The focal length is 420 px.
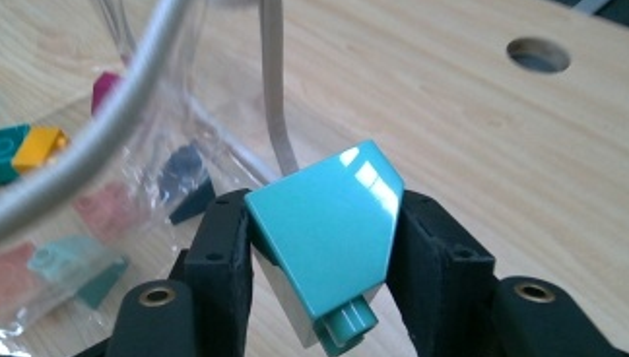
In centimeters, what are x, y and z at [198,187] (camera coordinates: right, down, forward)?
(-6.7, 0.5, 23.9)

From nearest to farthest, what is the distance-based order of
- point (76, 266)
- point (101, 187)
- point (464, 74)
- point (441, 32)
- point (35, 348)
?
point (35, 348)
point (76, 266)
point (101, 187)
point (464, 74)
point (441, 32)

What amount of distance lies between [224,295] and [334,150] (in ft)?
0.756

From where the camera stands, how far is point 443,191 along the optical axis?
0.276 meters

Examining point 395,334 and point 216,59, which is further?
point 216,59

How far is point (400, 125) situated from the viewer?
31.2 cm

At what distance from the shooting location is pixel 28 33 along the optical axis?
376 mm

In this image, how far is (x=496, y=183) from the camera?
0.925 feet

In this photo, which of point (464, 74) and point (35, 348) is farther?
point (464, 74)

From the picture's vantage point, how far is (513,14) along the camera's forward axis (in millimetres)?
403

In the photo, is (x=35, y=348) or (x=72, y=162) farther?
(x=35, y=348)

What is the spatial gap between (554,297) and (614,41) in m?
0.401

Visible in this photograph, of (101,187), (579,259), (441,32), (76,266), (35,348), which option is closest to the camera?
(35,348)

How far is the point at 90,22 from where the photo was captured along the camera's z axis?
0.387 m

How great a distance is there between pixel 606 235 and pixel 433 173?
104 mm

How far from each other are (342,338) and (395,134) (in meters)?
0.239

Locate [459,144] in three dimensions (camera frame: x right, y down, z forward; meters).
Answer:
(0.100, -0.023, 0.302)

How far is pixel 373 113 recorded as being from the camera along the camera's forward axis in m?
0.319

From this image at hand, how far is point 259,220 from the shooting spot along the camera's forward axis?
0.293ft

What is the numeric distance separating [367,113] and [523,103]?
117mm

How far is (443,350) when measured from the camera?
0.251 ft

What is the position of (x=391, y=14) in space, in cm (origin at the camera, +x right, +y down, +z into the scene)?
(7.0, -15.1, 39.9)

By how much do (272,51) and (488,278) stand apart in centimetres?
13.3
